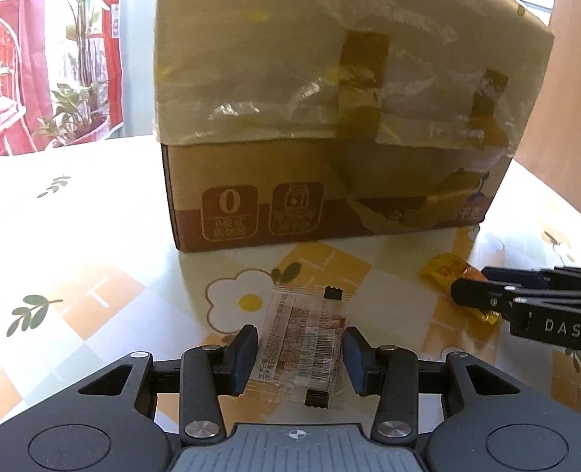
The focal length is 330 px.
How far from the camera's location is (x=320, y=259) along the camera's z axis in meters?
0.233

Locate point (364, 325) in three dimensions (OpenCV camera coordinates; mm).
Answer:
(45, 55, 191)

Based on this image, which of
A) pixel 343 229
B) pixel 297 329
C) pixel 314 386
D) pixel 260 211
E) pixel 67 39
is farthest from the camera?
pixel 67 39

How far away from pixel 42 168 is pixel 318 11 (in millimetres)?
355

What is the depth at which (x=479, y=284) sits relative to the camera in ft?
0.603

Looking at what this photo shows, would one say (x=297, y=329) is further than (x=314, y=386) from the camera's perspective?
Yes

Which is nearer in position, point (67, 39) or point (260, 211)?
point (260, 211)

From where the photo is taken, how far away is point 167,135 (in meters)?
0.162

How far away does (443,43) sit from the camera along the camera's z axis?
0.159 metres

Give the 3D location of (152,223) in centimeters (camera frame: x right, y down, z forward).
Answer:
(-10.9, -1.1, 24.4)

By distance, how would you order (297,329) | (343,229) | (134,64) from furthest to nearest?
(134,64), (343,229), (297,329)

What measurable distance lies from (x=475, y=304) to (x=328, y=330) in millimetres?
102

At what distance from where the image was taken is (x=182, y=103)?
0.504 feet

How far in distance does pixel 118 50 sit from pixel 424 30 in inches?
50.68

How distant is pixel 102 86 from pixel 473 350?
131.9 cm

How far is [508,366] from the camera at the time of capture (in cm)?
16.9

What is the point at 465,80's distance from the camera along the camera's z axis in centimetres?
18.1

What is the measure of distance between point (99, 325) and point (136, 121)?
1483 mm

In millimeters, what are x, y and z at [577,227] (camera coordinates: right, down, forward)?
(425, -21, 344)

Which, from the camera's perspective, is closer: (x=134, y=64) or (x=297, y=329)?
(x=297, y=329)

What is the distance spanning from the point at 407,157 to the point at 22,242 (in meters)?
0.311

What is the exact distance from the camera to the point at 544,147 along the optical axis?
1.553 ft

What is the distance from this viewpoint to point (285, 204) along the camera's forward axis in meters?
0.214
